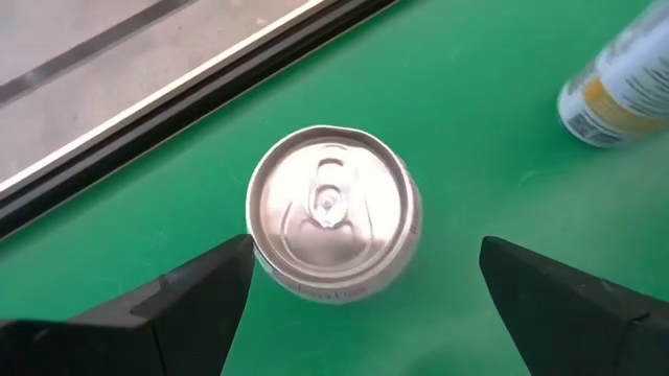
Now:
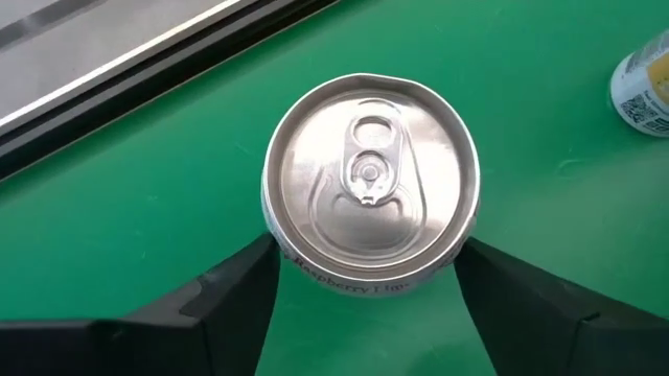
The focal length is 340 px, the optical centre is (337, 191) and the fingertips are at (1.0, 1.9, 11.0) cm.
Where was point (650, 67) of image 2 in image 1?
[584, 89]
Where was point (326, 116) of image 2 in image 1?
[294, 159]
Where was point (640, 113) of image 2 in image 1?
[584, 128]
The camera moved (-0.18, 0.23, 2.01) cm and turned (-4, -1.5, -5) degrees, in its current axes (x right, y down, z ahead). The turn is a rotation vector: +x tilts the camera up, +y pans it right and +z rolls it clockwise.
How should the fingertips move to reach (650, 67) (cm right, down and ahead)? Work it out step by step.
Match in image 1: (584, 89)
Lens distortion: small
Corrected for the turn = (584, 89) rotated by (4, 1.5, 5) degrees = (613, 84)
Parallax in x = 613 - 650 = -37 px
Pixels from centre = 613 - 337 = 276 px
Depth = (focal length × move right - pixels from centre × move ahead) / parallax = (340 × (-0.18) - 276 × 2.01) / (-37) = (-61.2 - 554.76) / (-37) = -615.96 / (-37) = 16.6 cm
Right of the camera ≈ 15.5 cm
Down from the camera ≈ -6.1 cm
Offset = (right, down, depth) - fingertips = (15.5, -6.1, 16.6) - (1.0, 1.9, 11.0) = (14.5, -8.0, 5.6) cm
Between the fingers? no
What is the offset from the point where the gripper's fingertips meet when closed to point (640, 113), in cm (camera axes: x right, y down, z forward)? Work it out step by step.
Match in image 1: (584, 128)
Lens distortion: small
Corrected for the turn = (584, 128) rotated by (4, 1.5, 5) degrees = (607, 125)
Parallax in x = 607 - 640 = -33 px
Pixels from centre = 607 - 337 = 270 px
Depth = (focal length × move right - pixels from centre × move ahead) / parallax = (340 × (-0.18) - 270 × 2.01) / (-33) = (-61.2 - 542.7) / (-33) = -603.9 / (-33) = 18.3 cm
Right of the camera ≈ 16.5 cm
Down from the camera ≈ -4.3 cm
Offset = (right, down, depth) - fingertips = (16.5, -4.3, 18.3) - (1.0, 1.9, 11.0) = (15.5, -6.2, 7.3) cm
Between the fingers? no
